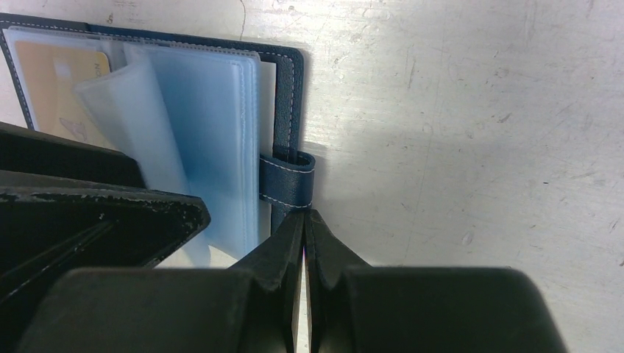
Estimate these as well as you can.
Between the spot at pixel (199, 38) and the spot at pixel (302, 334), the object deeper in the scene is the spot at pixel (199, 38).
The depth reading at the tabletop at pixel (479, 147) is 118mm.
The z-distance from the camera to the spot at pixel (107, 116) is 132mm.
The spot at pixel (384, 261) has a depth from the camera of 149mm.
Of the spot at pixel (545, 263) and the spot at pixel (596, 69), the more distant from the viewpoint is the spot at pixel (545, 263).
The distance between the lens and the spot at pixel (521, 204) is 121mm.
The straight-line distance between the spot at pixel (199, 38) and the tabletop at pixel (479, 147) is 119mm.
